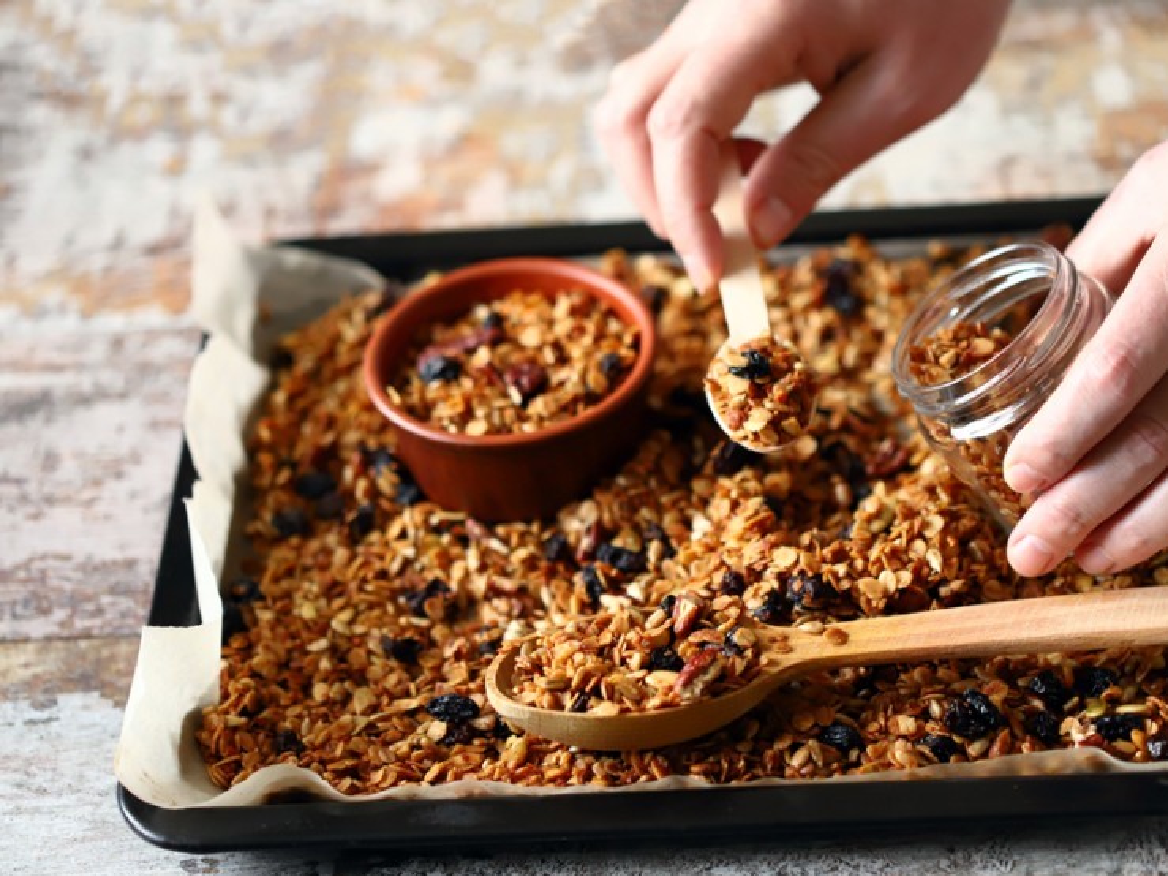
Input: depth of the large wooden spoon located at (952, 644)
A. 67.8cm B. 42.3cm
Output: A
Input: The terracotta bowl located at (512, 454): less than 40cm from camera?
A. Yes B. No
Output: B
Input: What's the distance from my viewpoint to the glass jar located at (994, 358)?
A. 68.1cm B. 17.3cm C. 27.3cm D. 43.1cm
Output: A
Input: closer to camera: point (340, 430) or point (1061, 808)?
A. point (340, 430) B. point (1061, 808)
Output: B
Input: Quick one: depth of the parchment paper located at (220, 516)?
A. 76.9cm B. 162.8cm C. 36.4cm
Output: A
Input: Does point (509, 388) sit beyond the 200cm mark from the camera?
A. No B. Yes
Output: A
Input: From this vantage point, how far off is point (1015, 78)?
A. 98.7cm B. 64.8cm
Output: A
